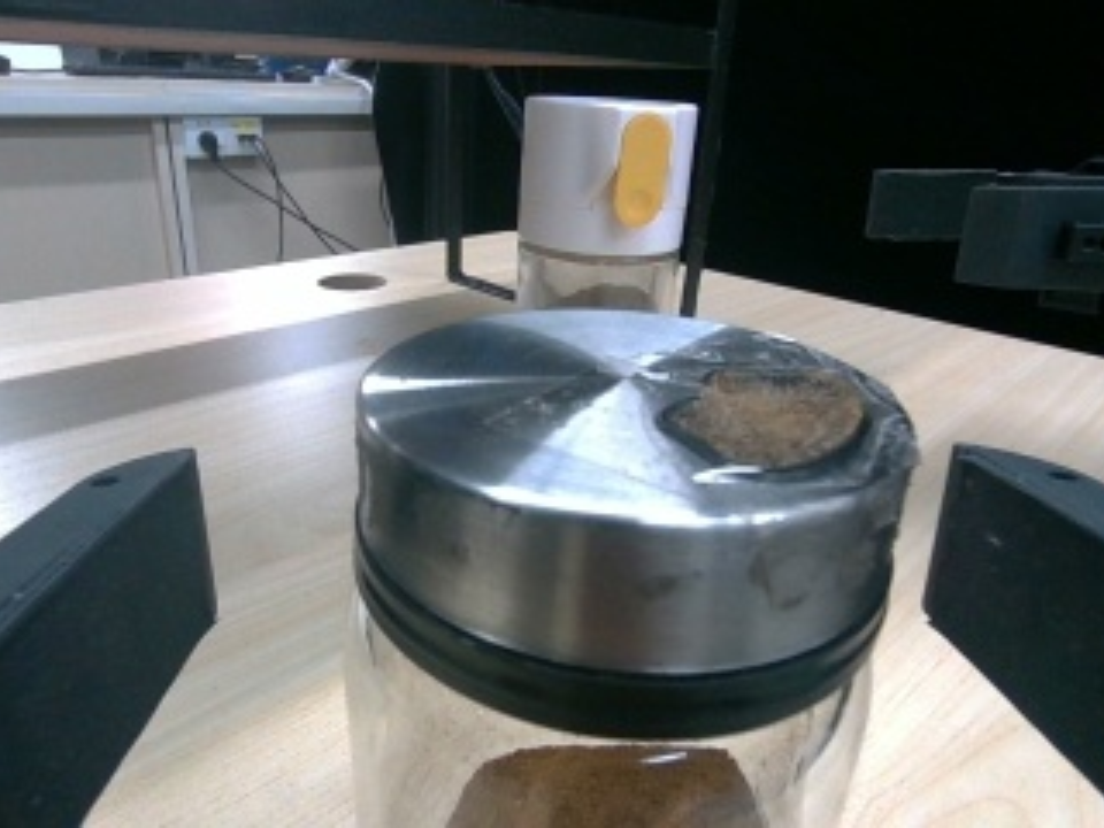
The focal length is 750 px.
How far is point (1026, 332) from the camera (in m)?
0.98
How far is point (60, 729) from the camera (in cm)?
6.2
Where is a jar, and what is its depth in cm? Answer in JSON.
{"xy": [526, 677], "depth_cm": 8.1}
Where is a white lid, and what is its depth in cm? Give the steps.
Location: (591, 136)
Endpoints: (521, 171), (686, 182)
Size in the image = √((686 - 521)² + (182 - 171)²) = 165 px
Actual size ≈ 6.4 cm
Distance = focal length × actual size / size in the image = 750 × 6.4 / 165 = 29.1 cm
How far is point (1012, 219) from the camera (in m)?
0.27
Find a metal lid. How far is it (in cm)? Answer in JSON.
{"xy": [595, 533], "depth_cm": 7.4}
